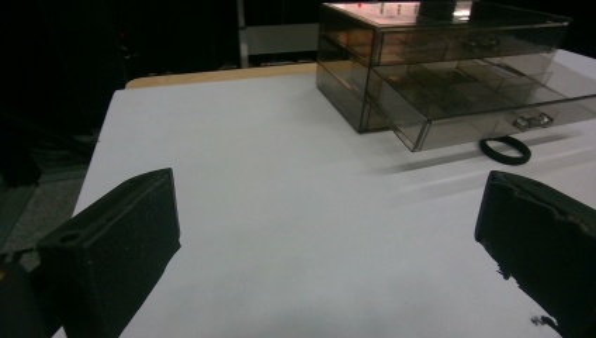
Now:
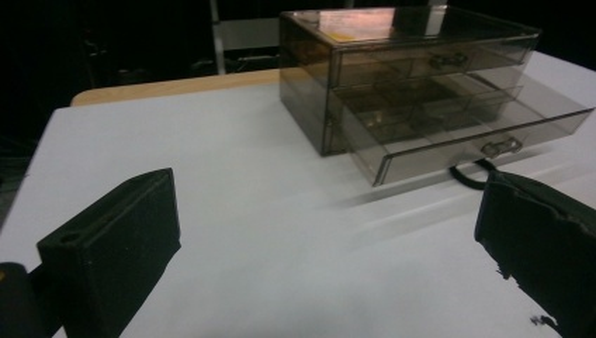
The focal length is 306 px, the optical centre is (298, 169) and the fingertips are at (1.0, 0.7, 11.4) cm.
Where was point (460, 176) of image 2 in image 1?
[492, 151]
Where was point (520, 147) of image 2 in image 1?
[551, 122]
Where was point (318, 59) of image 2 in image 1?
[357, 44]
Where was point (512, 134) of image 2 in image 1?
[542, 110]
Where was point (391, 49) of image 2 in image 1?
[428, 32]
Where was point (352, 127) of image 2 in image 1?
[390, 101]
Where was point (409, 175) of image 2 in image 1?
[446, 144]
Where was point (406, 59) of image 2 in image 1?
[442, 42]
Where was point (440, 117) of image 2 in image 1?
[471, 99]
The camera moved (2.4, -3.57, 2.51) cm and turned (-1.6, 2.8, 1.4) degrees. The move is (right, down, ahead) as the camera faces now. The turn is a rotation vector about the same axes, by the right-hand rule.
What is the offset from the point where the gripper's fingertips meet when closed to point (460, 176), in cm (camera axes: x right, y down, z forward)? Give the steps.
Match in image 1: (492, 151)
Lens distortion: small
With the camera's turn undone = (492, 151) rotated by (1.6, -2.8, -1.4) degrees = (471, 139)
Disparity in y = 139 − 176 = -37 px
Pixels from centre = 139 − 169 = -30 px
Depth = (focal length × move down − pixels from centre × move ahead) / disparity = (306 × (-3.57) − (-30) × 2.51) / (-37) = (-1092.42 − (-75.3)) / (-37) = -1017.12 / (-37) = 27.5 cm
Right of the camera ≈ 14.7 cm
Down from the camera ≈ 0.6 cm
Offset = (right, down, depth) − fingertips = (14.7, 0.6, 27.5) − (1.0, 0.7, 11.4) = (13.7, -0.1, 16.1) cm
Is that point where the fingertips would close? no
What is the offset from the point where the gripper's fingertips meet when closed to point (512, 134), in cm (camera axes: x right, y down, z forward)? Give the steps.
Match in image 1: (542, 110)
Lens distortion: small
With the camera's turn undone = (542, 110) rotated by (1.6, -2.8, -1.4) degrees = (518, 98)
Disparity in y = 98 − 134 = -36 px
Pixels from centre = 98 − 169 = -71 px
Depth = (focal length × move down − pixels from centre × move ahead) / disparity = (306 × (-3.57) − (-71) × 2.51) / (-36) = (-1092.42 − (-178.21)) / (-36) = -914.21 / (-36) = 25.4 cm
Right of the camera ≈ 18.0 cm
Down from the camera ≈ -2.9 cm
Offset = (right, down, depth) − fingertips = (18.0, -2.9, 25.4) − (1.0, 0.7, 11.4) = (17.0, -3.6, 14.0) cm
Is that point where the fingertips would close? no
